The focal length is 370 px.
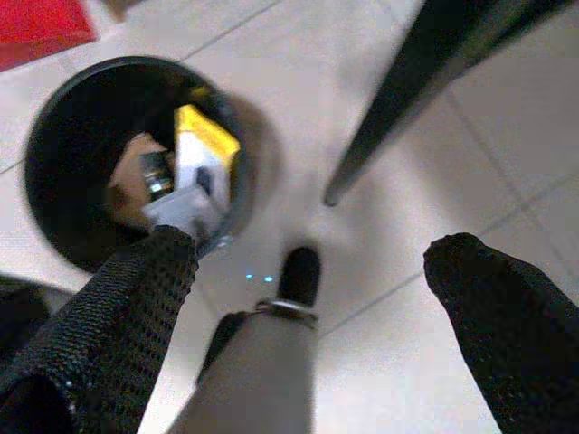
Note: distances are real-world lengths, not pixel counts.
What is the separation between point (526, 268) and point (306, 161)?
0.558 metres

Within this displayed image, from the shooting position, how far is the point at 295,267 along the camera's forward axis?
0.611m

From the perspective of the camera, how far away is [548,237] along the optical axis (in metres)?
0.609

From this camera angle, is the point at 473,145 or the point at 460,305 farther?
the point at 473,145

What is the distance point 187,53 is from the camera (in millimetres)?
623

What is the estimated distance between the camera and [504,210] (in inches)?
24.17

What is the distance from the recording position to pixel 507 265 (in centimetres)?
7.3

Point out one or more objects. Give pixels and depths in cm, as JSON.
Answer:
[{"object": "yellow packet", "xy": [201, 149], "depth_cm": 51.8}]

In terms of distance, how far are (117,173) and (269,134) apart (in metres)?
0.251

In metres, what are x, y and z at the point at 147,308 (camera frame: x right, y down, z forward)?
(-0.028, 0.019, 0.074)

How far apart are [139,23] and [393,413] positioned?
0.793 metres

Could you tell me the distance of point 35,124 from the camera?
0.434 meters

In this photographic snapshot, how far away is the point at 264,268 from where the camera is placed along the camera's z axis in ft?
2.063

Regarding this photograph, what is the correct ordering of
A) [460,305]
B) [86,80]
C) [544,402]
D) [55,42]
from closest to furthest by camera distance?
1. [544,402]
2. [460,305]
3. [86,80]
4. [55,42]

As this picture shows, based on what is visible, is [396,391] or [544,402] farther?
[396,391]

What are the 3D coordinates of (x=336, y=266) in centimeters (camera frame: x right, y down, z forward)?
(8.6, 9.2, 63.1)

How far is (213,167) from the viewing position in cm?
52.7

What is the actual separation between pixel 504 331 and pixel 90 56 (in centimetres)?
71.5
